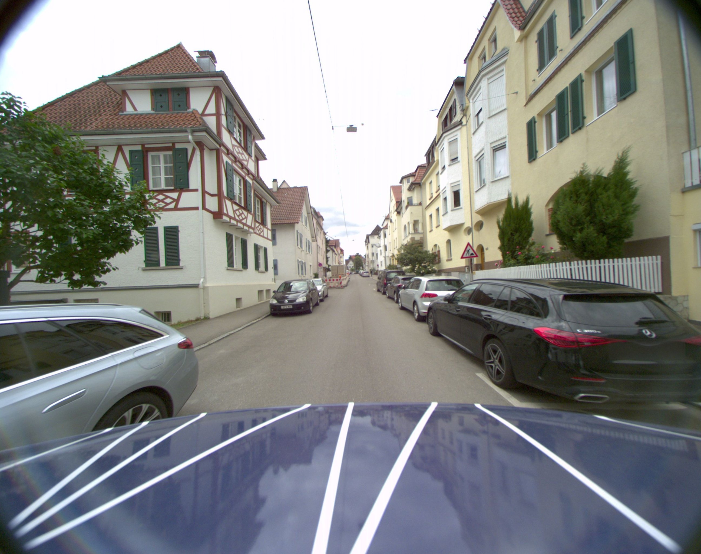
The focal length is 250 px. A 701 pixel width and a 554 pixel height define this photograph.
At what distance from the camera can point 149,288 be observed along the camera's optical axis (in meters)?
9.58

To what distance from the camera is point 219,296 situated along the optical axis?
10.2 meters

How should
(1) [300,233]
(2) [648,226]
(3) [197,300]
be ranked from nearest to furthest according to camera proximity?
1. (2) [648,226]
2. (3) [197,300]
3. (1) [300,233]

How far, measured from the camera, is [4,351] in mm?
1478

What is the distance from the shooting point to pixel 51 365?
1623mm

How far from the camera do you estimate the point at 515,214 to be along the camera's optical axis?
9.62 metres

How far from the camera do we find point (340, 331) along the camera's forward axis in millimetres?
7483

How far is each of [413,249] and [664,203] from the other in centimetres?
1870

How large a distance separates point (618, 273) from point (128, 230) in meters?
11.6

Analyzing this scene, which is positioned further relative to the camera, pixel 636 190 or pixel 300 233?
pixel 300 233

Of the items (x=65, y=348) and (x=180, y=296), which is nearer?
(x=65, y=348)

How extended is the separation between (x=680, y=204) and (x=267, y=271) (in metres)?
16.9

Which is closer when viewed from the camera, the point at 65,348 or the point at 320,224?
the point at 65,348

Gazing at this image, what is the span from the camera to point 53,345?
67.6 inches

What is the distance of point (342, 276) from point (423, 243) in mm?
10313

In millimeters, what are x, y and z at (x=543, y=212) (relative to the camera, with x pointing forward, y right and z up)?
(9733, 7564, 2663)

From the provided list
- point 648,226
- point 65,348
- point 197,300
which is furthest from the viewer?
point 197,300

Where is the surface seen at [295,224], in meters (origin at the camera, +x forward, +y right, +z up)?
(23.62, -5.38, 5.34)

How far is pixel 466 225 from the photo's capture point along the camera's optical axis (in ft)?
54.3

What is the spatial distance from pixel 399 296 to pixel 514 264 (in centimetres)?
462

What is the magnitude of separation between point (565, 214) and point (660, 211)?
6.24ft

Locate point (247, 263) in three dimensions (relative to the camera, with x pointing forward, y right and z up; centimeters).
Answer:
(1313, -559, 89)

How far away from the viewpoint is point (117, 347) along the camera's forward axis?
6.86 ft
